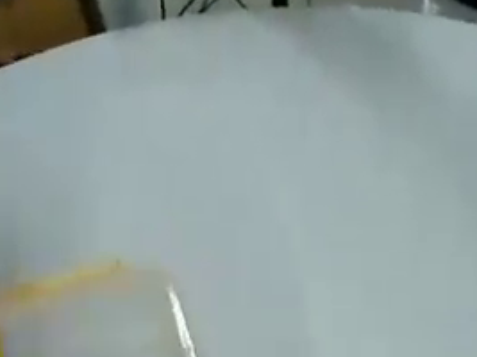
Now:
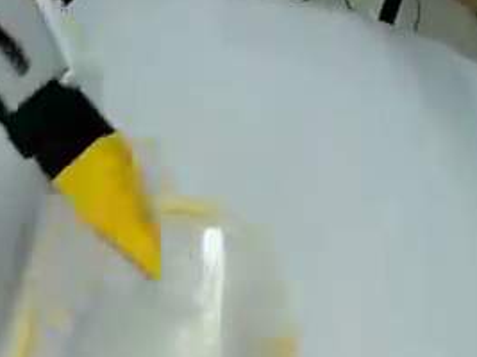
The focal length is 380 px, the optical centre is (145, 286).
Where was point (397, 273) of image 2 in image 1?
[343, 265]
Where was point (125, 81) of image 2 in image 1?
[24, 163]
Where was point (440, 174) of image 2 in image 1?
[366, 137]
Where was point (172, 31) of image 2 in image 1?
[62, 96]
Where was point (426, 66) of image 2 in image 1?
[325, 33]
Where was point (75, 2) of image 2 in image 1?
out of view
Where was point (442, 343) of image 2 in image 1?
[418, 321]
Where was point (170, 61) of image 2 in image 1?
[63, 128]
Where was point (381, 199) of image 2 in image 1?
[305, 190]
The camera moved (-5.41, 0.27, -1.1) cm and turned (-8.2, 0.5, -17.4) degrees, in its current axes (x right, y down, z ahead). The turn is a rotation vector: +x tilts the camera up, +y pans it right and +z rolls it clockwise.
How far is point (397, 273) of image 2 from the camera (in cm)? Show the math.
Match in image 1: (343, 265)
Lens distortion: too large to triangulate
Depth ≈ 23.1 cm
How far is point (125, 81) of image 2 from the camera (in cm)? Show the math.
Match in image 1: (24, 163)
Lens distortion: too large to triangulate
Depth ≈ 33.6 cm
